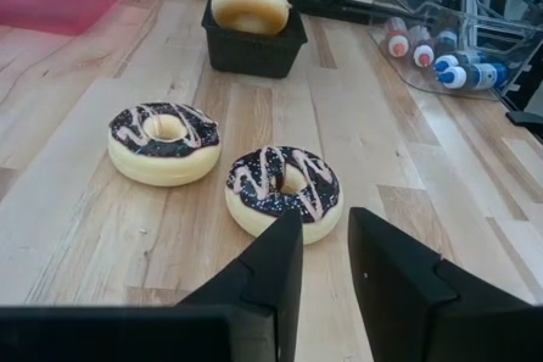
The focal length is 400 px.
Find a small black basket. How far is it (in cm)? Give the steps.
Position in the image: (248, 54)
Edges: (207, 36), (300, 44)
Size in pixels = sqrt((300 - 207)**2 + (44 - 36)**2) = 93 px
Actual size ~ 9.9 cm
Distance from the camera = focal length * actual size / size in pixels = 400 * 9.9 / 93 = 42.6 cm
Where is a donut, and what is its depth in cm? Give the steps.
Position in the image: (164, 139)
Edges: (108, 144), (219, 144)
Size in pixels = 219 - 108 = 111 px
Actual size ~ 7.7 cm
Distance from the camera = focal length * actual size / size in pixels = 400 * 7.7 / 111 = 27.7 cm
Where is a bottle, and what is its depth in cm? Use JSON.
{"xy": [470, 77], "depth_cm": 51.8}
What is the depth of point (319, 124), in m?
0.398
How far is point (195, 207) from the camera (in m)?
0.276
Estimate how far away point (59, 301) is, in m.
0.204
